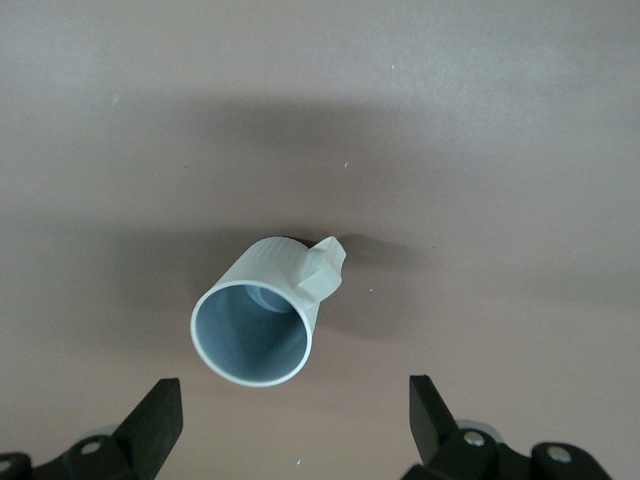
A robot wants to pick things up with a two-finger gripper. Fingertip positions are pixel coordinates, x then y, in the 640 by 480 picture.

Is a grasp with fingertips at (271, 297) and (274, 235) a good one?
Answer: Yes

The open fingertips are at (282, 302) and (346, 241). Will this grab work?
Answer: Yes

